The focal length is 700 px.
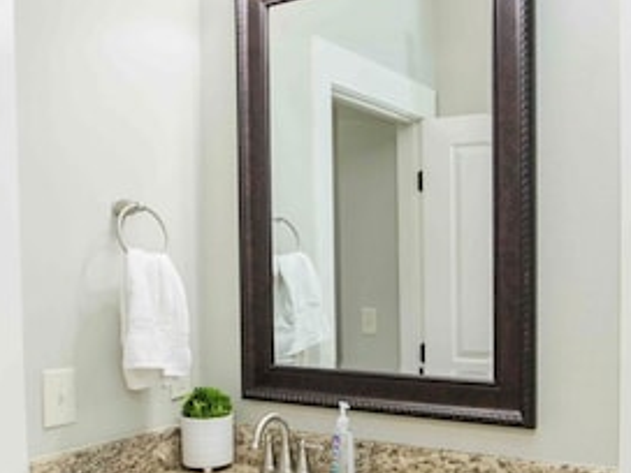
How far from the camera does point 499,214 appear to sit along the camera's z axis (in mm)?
1455

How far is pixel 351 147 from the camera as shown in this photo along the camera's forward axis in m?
1.78

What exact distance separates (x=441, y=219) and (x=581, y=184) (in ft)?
1.11

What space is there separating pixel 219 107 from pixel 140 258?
1.64ft

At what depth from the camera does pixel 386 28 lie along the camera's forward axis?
1691 mm

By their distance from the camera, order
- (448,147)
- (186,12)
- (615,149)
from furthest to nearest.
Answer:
(186,12)
(448,147)
(615,149)

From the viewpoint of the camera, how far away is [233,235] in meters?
1.92

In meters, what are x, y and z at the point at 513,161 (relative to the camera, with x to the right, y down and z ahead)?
(0.42, -0.15, 1.44)

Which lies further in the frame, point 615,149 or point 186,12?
point 186,12

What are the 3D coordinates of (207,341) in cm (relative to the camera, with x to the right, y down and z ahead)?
(-29, 30, 196)

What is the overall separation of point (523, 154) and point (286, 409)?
88 centimetres

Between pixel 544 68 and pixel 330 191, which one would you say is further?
pixel 330 191

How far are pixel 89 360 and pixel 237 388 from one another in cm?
39

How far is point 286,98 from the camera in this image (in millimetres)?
1860

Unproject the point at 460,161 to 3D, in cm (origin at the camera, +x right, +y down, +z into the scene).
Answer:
(33, -16, 156)

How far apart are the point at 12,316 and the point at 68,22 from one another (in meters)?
0.67

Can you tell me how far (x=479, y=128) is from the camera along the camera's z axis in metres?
1.52

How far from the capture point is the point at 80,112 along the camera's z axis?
67.1 inches

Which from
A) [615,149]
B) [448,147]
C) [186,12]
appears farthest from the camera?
[186,12]

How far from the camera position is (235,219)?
6.29 feet

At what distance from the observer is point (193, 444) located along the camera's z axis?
5.82 feet

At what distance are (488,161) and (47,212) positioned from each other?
3.19ft

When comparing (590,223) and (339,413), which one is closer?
(590,223)
